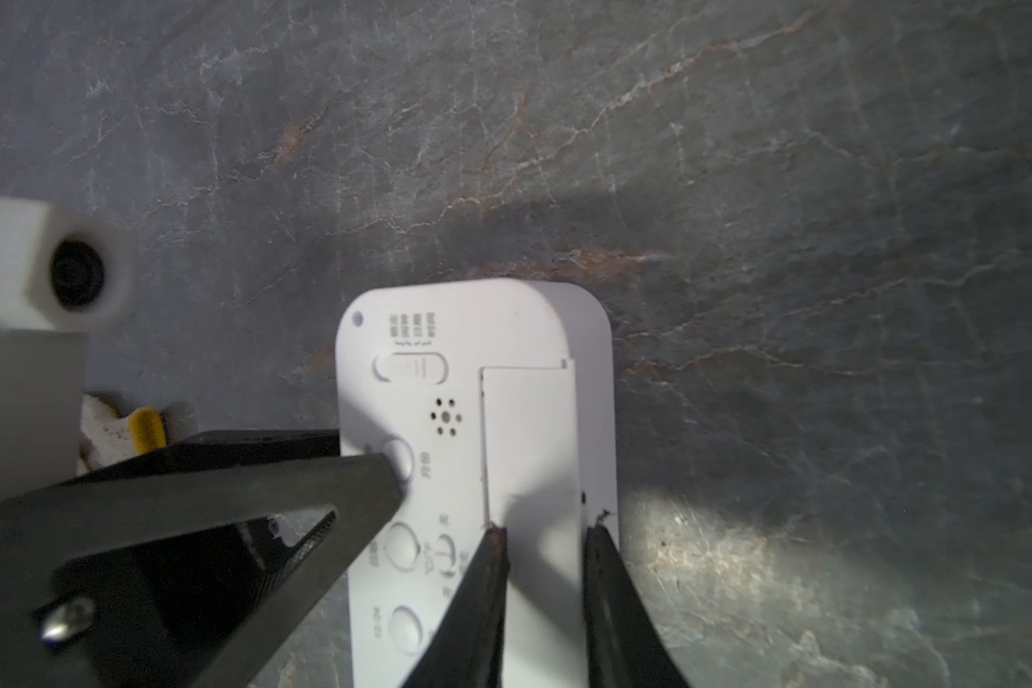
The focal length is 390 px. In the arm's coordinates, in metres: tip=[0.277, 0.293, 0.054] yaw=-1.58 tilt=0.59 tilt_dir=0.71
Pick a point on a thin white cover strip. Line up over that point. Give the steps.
Thin white cover strip: at (530, 426)
Where the gripper would land: (542, 553)
Error right in the image ≈ -0.001 m
Error up in the image ≈ 0.030 m
Image right, in the arm's axes = (cos(yaw), sin(yaw)) = (cos(-1.58), sin(-1.58)) = (-0.009, -1.000)
Image up, in the arm's axes = (-sin(yaw), cos(yaw)) = (1.000, -0.009)
Move = error right · image right + error up · image up = -0.001 · (-0.009, -1.000) + 0.030 · (1.000, -0.009) = (0.030, 0.001) m
Goal = tip + move = (0.277, 0.293) + (0.030, 0.001) = (0.307, 0.294) m
Distance to move = √(0.030² + 0.001²) = 0.030 m
Lined up to begin with (within 0.02 m)? 0.030 ≥ 0.02, so no
